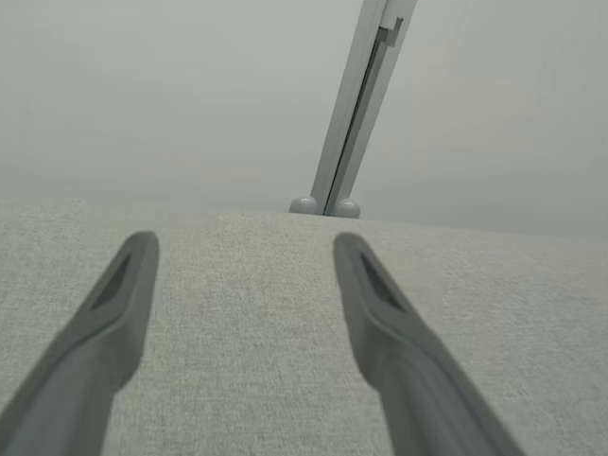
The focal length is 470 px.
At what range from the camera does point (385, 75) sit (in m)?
0.624

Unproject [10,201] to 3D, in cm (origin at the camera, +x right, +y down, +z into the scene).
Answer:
(-20.7, -1.9, 30.8)

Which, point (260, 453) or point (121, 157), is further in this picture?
point (121, 157)

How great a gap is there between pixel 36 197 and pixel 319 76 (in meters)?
0.393

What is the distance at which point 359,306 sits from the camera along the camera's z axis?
8.5 centimetres

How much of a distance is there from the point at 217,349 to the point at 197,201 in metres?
0.460

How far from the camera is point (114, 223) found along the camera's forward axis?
1.010ft

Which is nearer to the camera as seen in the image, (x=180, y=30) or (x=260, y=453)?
(x=260, y=453)

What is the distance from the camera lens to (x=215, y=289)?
26.2cm

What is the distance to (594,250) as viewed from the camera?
17.79 inches

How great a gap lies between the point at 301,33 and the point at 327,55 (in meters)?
0.045

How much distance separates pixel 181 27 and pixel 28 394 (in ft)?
1.801

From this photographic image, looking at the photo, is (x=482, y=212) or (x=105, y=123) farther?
(x=482, y=212)

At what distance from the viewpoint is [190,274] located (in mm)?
269

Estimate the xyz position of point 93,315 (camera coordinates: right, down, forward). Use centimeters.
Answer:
(-3.7, 1.5, 7.9)

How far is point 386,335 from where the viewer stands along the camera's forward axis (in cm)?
7.8

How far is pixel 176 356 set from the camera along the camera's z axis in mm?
212

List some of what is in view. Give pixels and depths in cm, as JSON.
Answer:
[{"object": "grey post", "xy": [364, 78], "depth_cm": 63.1}]
